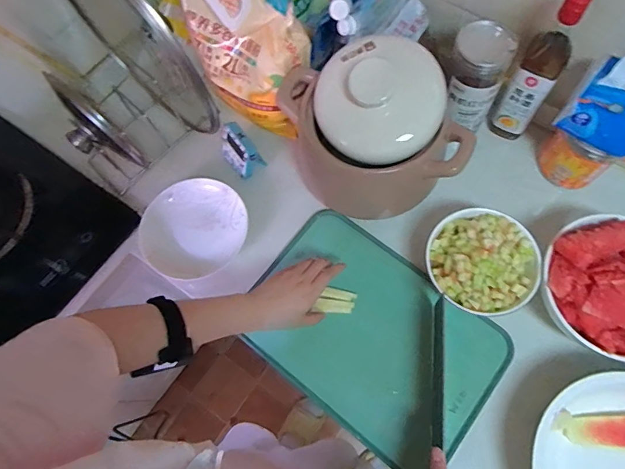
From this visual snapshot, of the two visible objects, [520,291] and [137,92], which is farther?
[137,92]

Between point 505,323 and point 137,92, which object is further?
point 137,92

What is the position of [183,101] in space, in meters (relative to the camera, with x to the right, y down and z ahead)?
(-0.229, -0.239, 0.758)

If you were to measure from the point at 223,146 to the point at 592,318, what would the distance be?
0.613 meters

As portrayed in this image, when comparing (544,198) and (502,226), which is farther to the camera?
(544,198)

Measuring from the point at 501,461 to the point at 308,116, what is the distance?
1.825ft

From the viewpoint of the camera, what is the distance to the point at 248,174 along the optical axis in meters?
0.697

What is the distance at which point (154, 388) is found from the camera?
3.902 feet

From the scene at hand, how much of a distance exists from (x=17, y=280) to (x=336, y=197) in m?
0.629

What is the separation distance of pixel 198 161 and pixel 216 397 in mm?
837

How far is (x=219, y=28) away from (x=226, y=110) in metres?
0.143

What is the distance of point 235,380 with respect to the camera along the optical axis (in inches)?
51.40

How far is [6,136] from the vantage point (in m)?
0.863

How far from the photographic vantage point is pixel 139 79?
74.5 centimetres

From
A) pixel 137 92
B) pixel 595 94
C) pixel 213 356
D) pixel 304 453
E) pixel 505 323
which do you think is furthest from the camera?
pixel 213 356

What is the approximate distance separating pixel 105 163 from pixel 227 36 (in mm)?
334

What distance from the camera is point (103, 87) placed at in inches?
31.30

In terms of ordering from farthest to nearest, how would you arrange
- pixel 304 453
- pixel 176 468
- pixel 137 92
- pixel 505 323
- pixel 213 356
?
pixel 213 356 > pixel 137 92 > pixel 304 453 > pixel 505 323 > pixel 176 468

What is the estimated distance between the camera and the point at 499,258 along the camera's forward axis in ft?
1.762

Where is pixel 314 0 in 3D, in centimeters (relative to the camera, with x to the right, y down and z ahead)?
(0.5, -40.3, 71.4)

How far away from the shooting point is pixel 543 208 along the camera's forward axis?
704mm

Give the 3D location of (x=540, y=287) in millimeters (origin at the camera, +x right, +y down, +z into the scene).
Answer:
(305, 71, 533)

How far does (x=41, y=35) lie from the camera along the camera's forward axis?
2.267 feet
